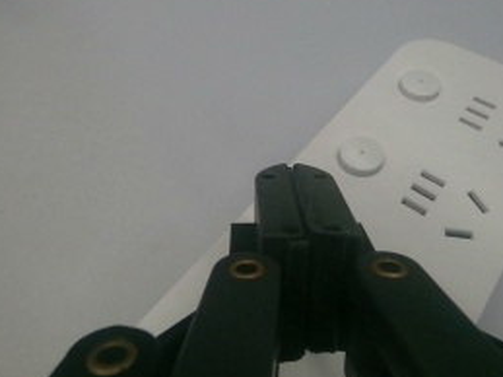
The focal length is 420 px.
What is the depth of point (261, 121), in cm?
19.0
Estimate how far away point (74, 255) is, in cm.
15.4
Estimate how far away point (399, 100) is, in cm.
15.2
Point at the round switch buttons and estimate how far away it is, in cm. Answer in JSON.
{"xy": [362, 154], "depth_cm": 13.5}
